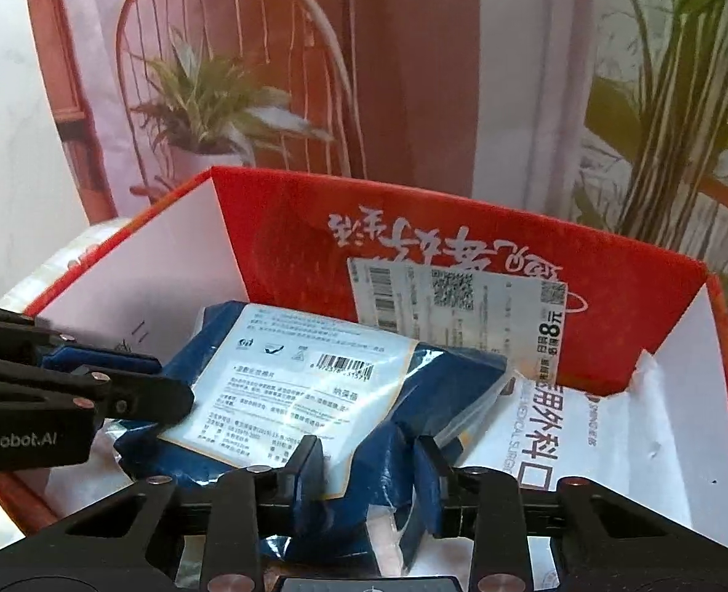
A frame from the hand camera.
straight-line distance point (149, 277) to point (487, 492) (cm)	23.8
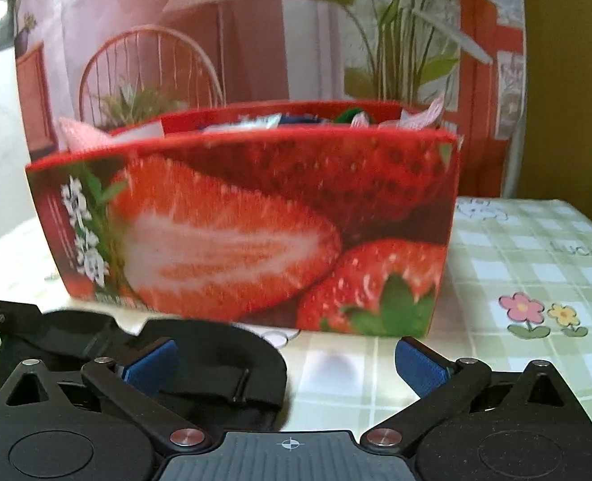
straight-line distance point (58, 202) to point (377, 244) (cm)	23.2
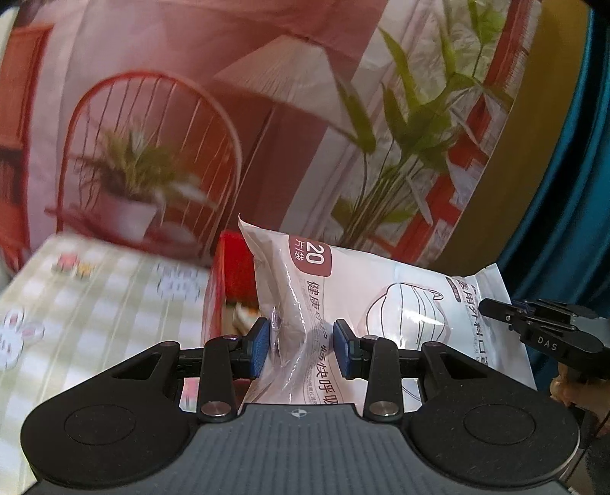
straight-line distance point (64, 200) to point (484, 91) (cm)	95.6
